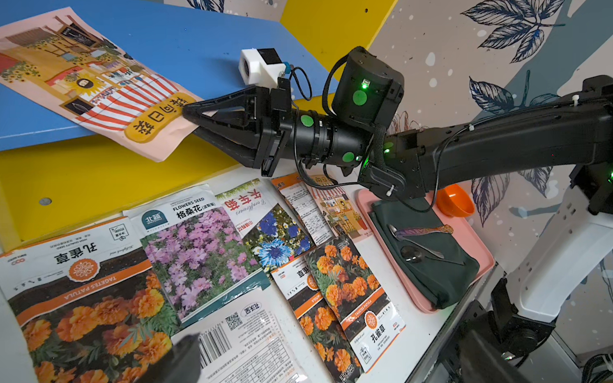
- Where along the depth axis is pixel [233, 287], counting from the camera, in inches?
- The distance from the camera to pixel [233, 287] is 14.5 in.
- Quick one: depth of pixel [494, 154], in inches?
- As far as I can tell, pixel [494, 154] is 10.5 in from the camera.
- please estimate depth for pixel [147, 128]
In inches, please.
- The depth of pixel [147, 128] is 10.7 in.
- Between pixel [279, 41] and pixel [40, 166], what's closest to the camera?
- Of pixel [279, 41] and pixel [40, 166], the lower depth value goes to pixel [40, 166].
